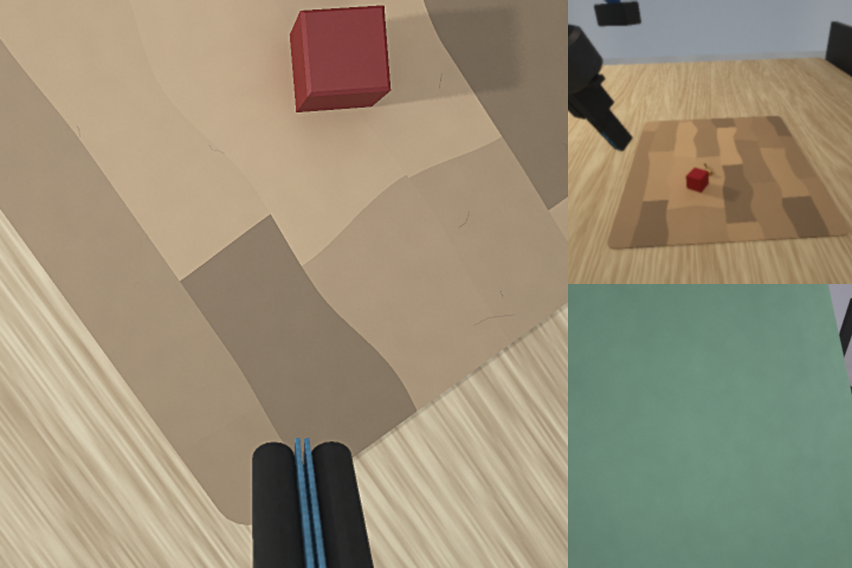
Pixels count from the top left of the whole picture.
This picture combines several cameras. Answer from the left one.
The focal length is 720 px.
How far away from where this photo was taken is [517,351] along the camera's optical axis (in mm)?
269

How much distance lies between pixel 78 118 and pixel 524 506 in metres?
0.214

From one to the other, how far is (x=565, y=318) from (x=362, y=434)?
0.086 meters

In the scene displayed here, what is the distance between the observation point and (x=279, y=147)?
25.3 cm

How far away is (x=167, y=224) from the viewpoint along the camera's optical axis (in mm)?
249

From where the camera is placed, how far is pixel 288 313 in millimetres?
255

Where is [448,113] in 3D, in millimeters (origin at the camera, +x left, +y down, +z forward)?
(-58, -61, 260)

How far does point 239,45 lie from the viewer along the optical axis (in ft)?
0.820

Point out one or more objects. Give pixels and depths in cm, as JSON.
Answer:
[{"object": "block", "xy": [340, 58], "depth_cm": 22.7}]

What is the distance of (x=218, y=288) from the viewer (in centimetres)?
25.2

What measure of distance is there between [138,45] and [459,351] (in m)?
0.157

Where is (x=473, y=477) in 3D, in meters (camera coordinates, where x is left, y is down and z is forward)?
(-0.070, 0.071, 0.269)

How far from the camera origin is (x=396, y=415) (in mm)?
262

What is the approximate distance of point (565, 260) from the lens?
26.8 centimetres
